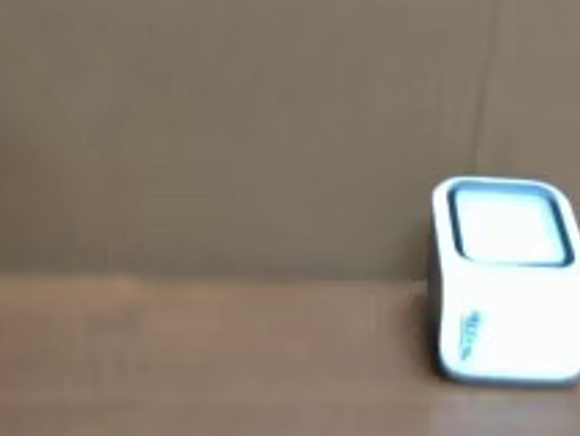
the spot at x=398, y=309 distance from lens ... 60.6 cm
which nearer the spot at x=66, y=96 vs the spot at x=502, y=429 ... the spot at x=502, y=429
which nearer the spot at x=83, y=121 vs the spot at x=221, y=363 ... the spot at x=221, y=363
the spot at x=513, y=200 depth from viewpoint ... 56.4 cm
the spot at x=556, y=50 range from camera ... 60.1 cm
